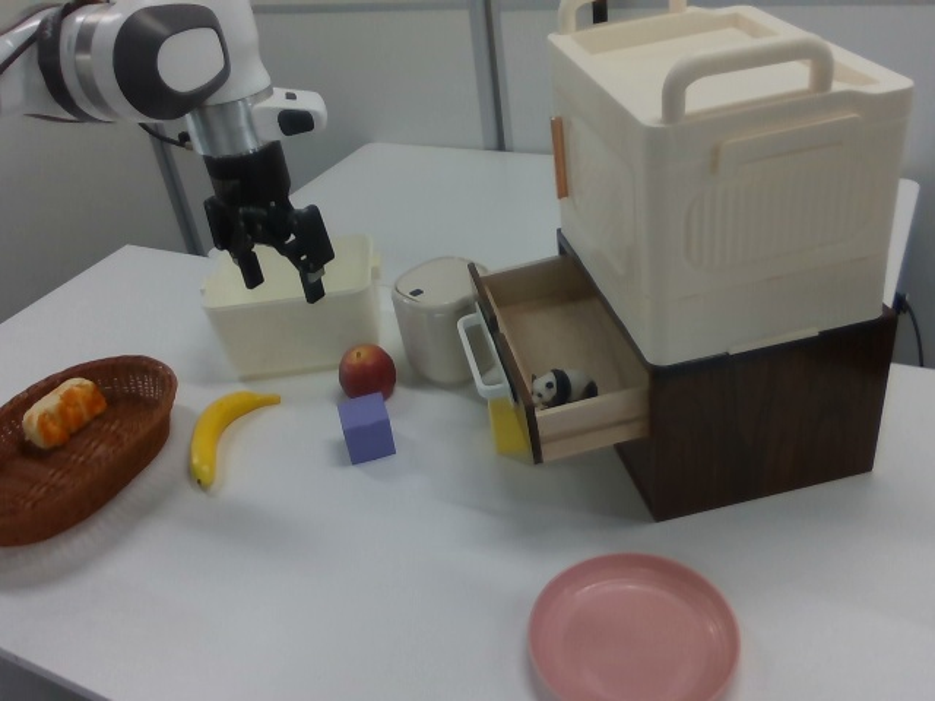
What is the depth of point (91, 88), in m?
0.710
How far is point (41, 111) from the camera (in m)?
0.755
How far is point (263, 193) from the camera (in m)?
0.850
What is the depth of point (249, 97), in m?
0.801
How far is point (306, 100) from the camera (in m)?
0.833
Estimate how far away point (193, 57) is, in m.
0.723
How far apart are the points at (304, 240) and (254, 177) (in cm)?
7.4
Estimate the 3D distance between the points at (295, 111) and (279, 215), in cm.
10.3
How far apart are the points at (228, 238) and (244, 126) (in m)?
0.175
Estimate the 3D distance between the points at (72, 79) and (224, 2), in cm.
14.3
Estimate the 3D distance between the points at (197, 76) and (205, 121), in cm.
7.7
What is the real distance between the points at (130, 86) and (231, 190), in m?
0.163
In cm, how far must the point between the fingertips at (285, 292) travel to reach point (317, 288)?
5.9
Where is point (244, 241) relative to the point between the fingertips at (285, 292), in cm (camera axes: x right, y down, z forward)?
-3.8, -5.2, -2.1
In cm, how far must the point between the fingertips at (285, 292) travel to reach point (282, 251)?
7.4
